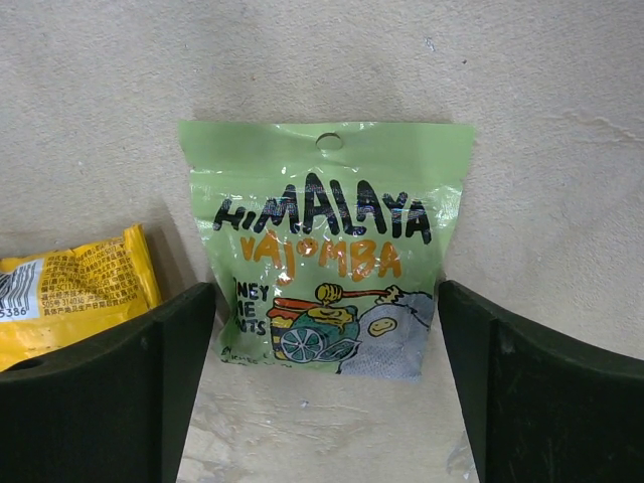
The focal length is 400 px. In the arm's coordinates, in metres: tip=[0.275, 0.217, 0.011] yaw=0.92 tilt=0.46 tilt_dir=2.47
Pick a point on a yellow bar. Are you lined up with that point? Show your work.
Yellow bar: at (75, 293)
Spot straight below the gripper: (325, 288)
Error right in the image: about -0.080 m
Error up in the image: about 0.011 m
Image right, in the arm's axes = (cos(yaw), sin(yaw)) = (cos(0.92), sin(0.92)) = (0.606, 0.796)
Image up, in the arm's axes = (-sin(yaw), cos(yaw)) = (-0.796, 0.606)
Move = error right * image right + error up * image up = -0.080 * (0.606, 0.796) + 0.011 * (-0.796, 0.606) = (-0.057, -0.057) m
Goal = tip + move = (0.275, 0.217) + (-0.057, -0.057) = (0.218, 0.160) m
Distance to move = sqrt((-0.057)^2 + (-0.057)^2) = 0.081 m
Lined up (within 0.02 m)? 0.081 >= 0.02, so no
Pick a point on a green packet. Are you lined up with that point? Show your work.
Green packet: at (327, 242)
Spot straight below the gripper: (325, 288)
Error right in the image: about 0.001 m
Error up in the image: about 0.027 m
Image right, in the arm's axes = (cos(yaw), sin(yaw)) = (cos(0.92), sin(0.92)) = (0.606, 0.796)
Image up, in the arm's axes = (-sin(yaw), cos(yaw)) = (-0.796, 0.606)
Move = error right * image right + error up * image up = 0.001 * (0.606, 0.796) + 0.027 * (-0.796, 0.606) = (-0.021, 0.017) m
Goal = tip + move = (0.275, 0.217) + (-0.021, 0.017) = (0.254, 0.234) m
Distance to move = sqrt((-0.021)^2 + 0.017^2) = 0.027 m
Lined up (within 0.02 m)? 0.027 >= 0.02, so no
